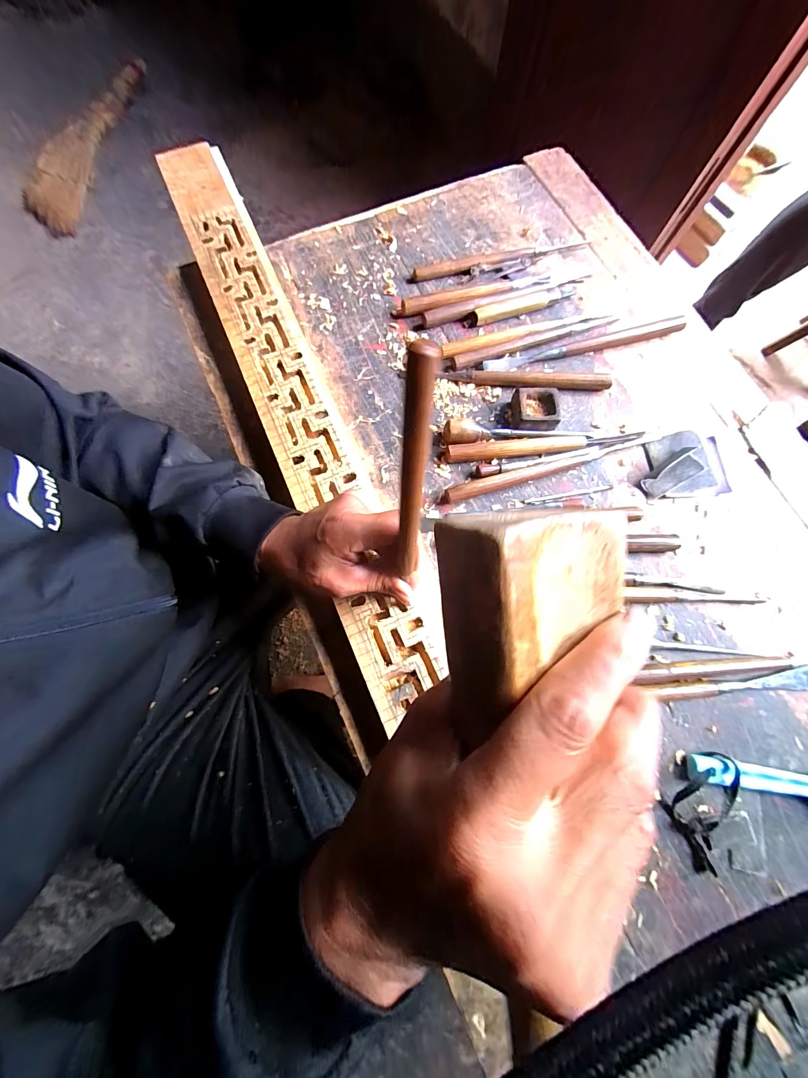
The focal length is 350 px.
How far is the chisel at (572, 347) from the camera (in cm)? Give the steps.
Opposite edges: (485, 369), (686, 323)
Physical span ~ 25.7 cm
Span in pixels = sqrt((686 - 485)**2 + (369 - 323)**2) = 206 px
Depth = focal length * physical span / span in pixels = 350 * 25.7 / 206 = 43.7 cm
